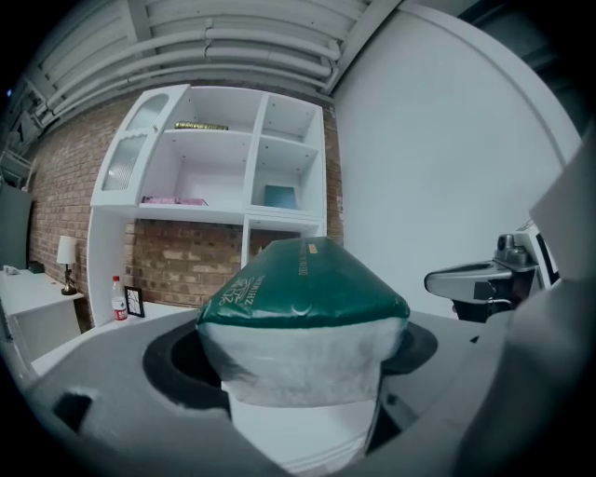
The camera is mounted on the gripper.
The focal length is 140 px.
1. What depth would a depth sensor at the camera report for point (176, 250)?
About 60.6 centimetres.
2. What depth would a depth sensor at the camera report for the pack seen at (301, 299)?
About 6.6 centimetres.
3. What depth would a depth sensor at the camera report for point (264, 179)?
About 70.8 centimetres.
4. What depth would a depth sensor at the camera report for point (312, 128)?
About 63.9 centimetres.
